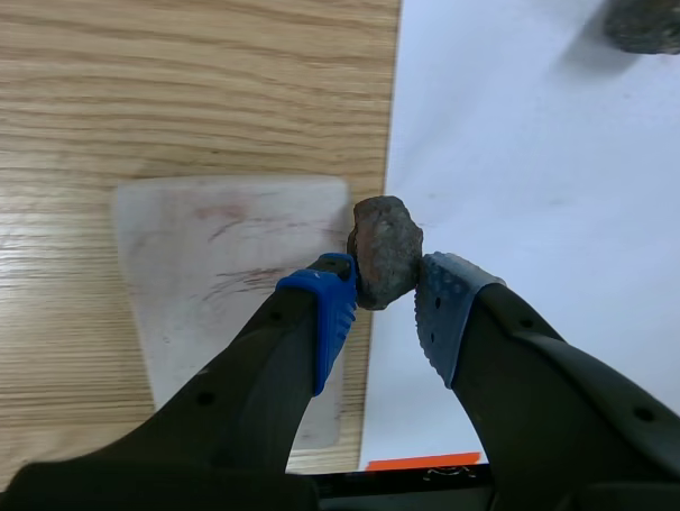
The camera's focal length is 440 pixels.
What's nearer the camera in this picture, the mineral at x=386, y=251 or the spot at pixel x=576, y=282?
the mineral at x=386, y=251

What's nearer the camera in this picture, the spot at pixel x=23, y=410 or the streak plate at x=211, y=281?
the streak plate at x=211, y=281

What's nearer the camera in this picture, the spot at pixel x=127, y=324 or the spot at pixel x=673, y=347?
the spot at pixel x=127, y=324

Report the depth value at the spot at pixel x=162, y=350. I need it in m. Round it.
0.13m

